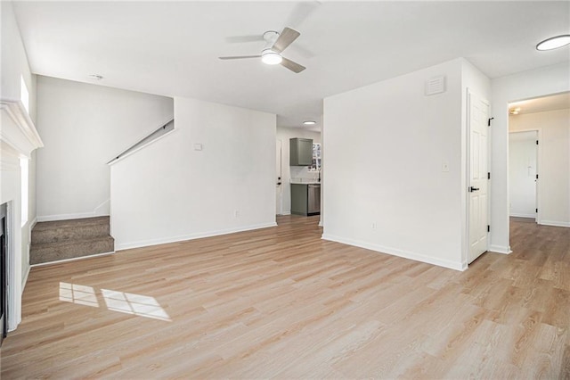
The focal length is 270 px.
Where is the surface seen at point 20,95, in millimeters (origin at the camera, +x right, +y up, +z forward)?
(-2643, 946, 2680)

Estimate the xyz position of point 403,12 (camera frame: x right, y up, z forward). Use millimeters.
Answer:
(1004, 1511, 2285)

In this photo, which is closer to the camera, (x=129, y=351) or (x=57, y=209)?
(x=129, y=351)

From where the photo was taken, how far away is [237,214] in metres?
5.63

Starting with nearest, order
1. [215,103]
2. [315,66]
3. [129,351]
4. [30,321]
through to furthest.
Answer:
1. [129,351]
2. [30,321]
3. [315,66]
4. [215,103]

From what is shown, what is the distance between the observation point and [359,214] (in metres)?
4.40

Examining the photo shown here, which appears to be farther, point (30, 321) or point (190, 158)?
point (190, 158)

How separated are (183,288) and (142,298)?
0.38 meters

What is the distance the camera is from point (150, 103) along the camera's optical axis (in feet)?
17.1

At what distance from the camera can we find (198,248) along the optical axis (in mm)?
4332

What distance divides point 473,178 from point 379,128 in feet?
4.64

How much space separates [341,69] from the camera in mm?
3541

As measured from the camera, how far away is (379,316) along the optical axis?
7.24 feet

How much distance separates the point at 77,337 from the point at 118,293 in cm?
75

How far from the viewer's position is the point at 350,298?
2.52 m

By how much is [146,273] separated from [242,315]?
164 centimetres

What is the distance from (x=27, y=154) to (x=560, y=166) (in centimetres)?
899

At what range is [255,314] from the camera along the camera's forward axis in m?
2.24

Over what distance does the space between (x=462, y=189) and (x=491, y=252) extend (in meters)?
1.49

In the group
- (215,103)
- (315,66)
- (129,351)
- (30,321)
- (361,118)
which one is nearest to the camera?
(129,351)

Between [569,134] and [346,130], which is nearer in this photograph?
[346,130]

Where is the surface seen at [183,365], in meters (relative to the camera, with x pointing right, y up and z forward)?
(-0.62, -1.06, 1.63)

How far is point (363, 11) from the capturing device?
2266mm
